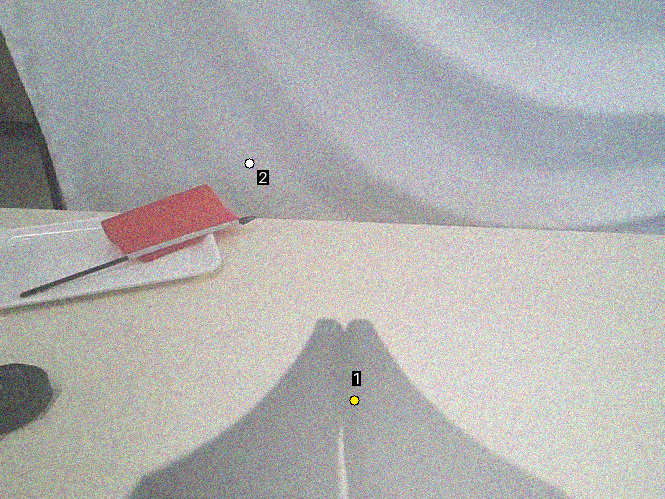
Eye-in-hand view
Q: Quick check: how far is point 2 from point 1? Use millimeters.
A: 1088 mm.
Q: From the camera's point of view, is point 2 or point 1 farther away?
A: Point 2.
